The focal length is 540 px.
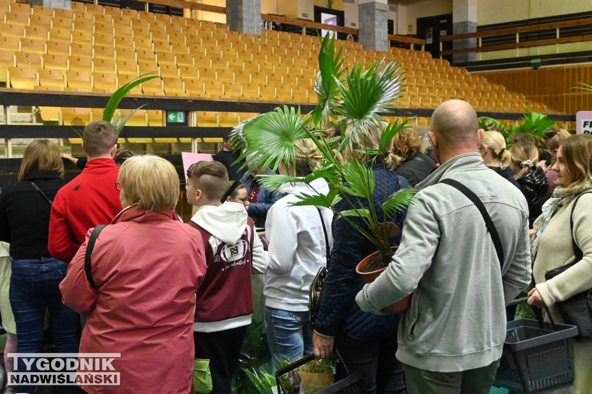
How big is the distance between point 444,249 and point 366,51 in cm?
1202

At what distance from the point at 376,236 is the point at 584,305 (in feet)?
3.60

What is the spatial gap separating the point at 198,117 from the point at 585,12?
12.4 metres

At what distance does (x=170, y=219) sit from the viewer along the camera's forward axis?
6.16 feet

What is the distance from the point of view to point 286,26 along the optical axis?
15.0m

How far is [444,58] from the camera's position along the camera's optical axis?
17.1 metres

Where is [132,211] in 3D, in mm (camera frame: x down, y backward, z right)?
(49, -1804, -547)

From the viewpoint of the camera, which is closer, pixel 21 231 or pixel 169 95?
pixel 21 231

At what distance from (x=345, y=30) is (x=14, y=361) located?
1367 cm

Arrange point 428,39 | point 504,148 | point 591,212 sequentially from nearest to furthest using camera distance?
point 591,212, point 504,148, point 428,39

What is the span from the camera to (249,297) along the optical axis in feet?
7.61

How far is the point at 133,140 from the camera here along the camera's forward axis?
6289 millimetres

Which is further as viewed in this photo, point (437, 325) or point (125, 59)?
point (125, 59)

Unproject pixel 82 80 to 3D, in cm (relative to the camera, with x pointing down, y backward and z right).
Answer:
(-143, -666, -263)

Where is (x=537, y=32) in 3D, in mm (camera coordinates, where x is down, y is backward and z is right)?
(-4656, -15312, 6849)

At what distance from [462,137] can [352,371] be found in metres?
0.91

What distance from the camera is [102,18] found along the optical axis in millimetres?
9203

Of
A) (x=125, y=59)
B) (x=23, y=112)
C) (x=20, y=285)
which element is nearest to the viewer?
(x=20, y=285)

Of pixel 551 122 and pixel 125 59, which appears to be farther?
pixel 125 59

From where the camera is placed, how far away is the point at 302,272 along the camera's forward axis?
2.53 meters

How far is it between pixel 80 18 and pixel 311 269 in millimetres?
8027

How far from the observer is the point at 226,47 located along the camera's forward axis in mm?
10141

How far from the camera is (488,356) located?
164cm
